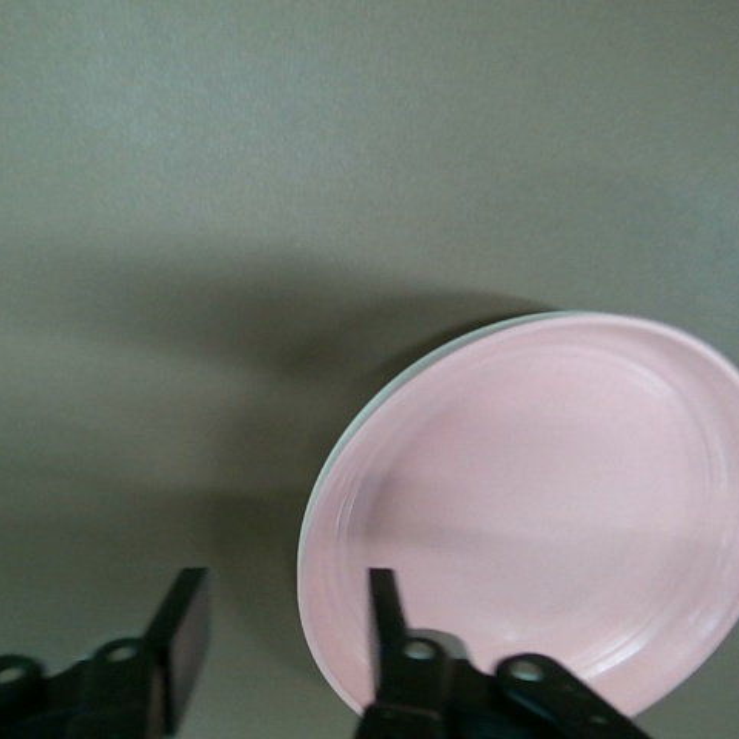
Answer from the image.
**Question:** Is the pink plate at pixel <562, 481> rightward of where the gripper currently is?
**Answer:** Yes

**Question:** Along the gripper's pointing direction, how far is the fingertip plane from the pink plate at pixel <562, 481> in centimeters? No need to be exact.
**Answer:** Around 9cm

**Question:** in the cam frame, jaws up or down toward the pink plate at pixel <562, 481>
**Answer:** Up

